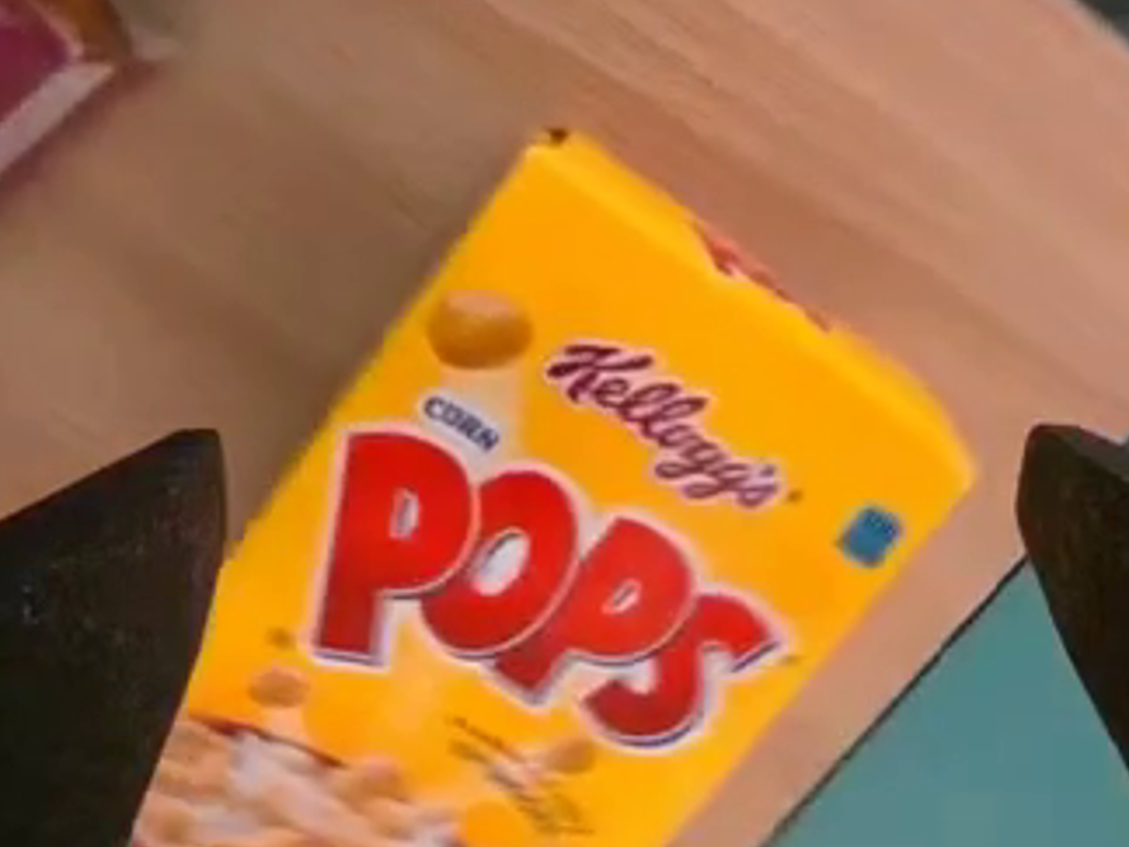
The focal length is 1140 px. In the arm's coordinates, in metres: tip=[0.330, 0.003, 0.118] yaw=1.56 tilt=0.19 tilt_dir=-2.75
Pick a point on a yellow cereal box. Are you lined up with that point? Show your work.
Yellow cereal box: pixel (625, 479)
Where the gripper would land: (658, 417)
Offset right in the image ~ -0.004 m
Offset up in the image ~ -0.008 m
Image right, in the arm's axes = (cos(yaw), sin(yaw)) = (cos(1.56), sin(1.56)) = (0.011, 1.000)
Image up, in the arm's axes = (-sin(yaw), cos(yaw)) = (-1.000, 0.011)
Move = offset right * image right + offset up * image up = -0.004 * (0.011, 1.000) + (-0.008) * (-1.000, 0.011) = (0.008, -0.004) m
Goal = tip + move = (0.330, 0.003) + (0.008, -0.004) = (0.338, -0.001) m
Length of the move = sqrt(0.008**2 + (-0.004)**2) = 0.009 m
Lined up (within 0.02 m)? 0.009 < 0.02, so yes
